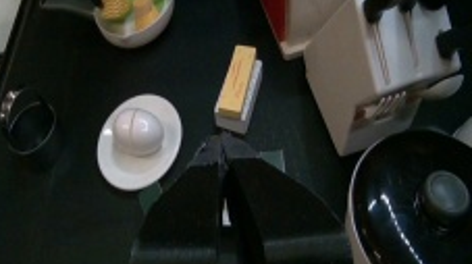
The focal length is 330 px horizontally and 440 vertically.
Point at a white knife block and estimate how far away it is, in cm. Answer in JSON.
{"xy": [364, 80], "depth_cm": 25.2}
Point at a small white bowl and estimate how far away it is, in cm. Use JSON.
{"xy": [134, 38], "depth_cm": 41.5}
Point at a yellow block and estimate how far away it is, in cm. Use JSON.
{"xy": [238, 77], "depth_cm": 35.2}
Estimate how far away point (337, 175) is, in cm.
31.3
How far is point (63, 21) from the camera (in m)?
0.50
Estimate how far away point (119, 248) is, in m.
0.30
